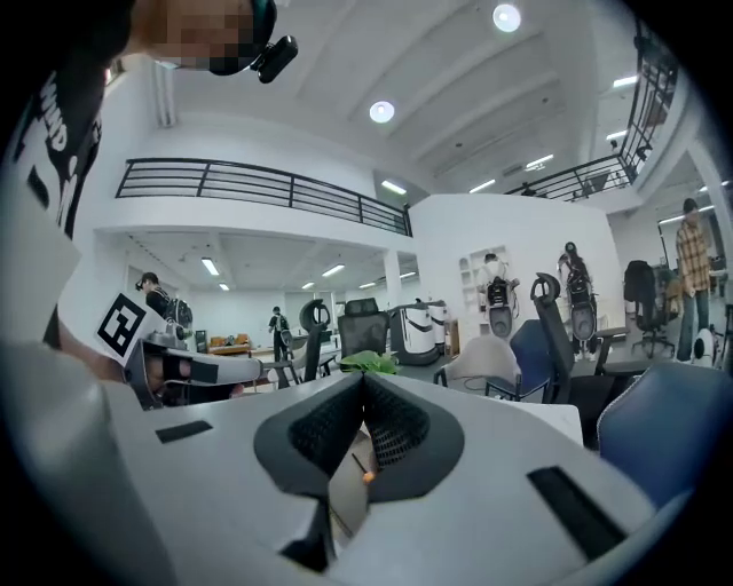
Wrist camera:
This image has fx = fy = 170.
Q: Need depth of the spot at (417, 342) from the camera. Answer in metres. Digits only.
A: 2.665
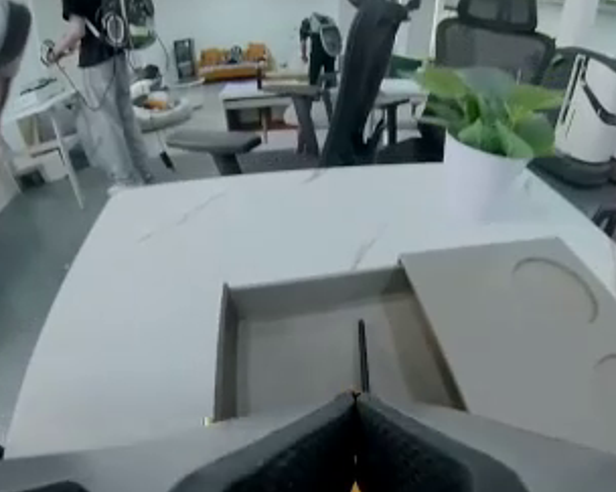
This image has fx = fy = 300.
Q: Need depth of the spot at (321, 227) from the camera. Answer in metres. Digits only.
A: 0.349
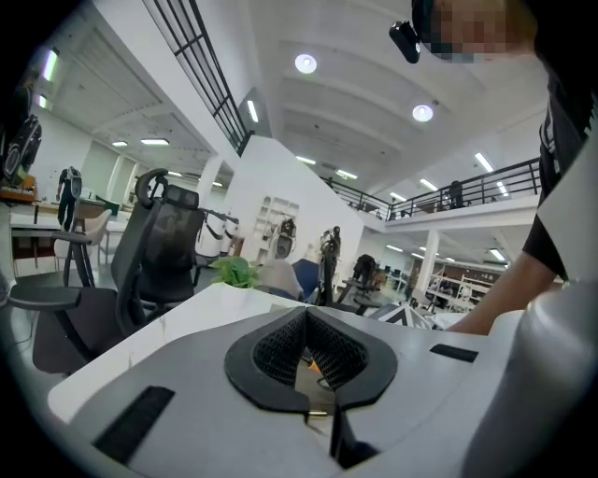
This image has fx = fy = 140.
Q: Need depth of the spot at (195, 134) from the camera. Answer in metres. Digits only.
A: 1.863
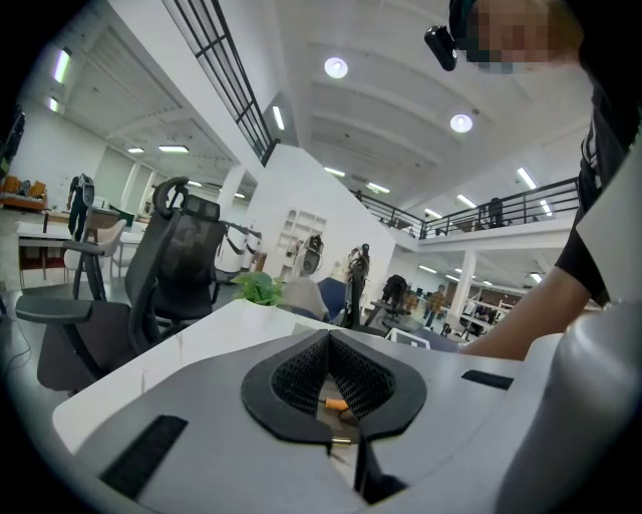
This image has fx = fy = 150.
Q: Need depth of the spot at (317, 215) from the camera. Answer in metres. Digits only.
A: 3.487
